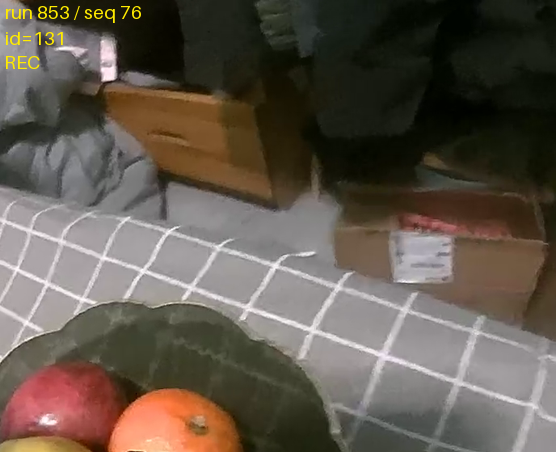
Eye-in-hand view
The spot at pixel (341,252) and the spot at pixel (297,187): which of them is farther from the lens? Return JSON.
{"answer": "spot at pixel (297,187)"}
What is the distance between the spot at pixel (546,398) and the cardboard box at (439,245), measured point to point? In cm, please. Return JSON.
{"answer_cm": 37.5}
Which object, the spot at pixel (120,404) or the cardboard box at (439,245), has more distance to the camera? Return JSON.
{"answer": "cardboard box at (439,245)"}
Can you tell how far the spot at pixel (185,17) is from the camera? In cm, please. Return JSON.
{"answer_cm": 52.4}
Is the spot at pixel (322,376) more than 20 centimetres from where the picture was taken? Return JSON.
{"answer": true}
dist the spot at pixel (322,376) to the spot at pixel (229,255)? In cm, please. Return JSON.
{"answer_cm": 9.9}
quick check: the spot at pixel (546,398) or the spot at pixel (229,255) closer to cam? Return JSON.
{"answer": "spot at pixel (546,398)"}
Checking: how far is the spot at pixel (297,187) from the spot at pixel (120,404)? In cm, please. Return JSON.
{"answer_cm": 65.8}
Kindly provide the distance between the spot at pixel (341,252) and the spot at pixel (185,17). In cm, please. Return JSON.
{"answer_cm": 34.2}
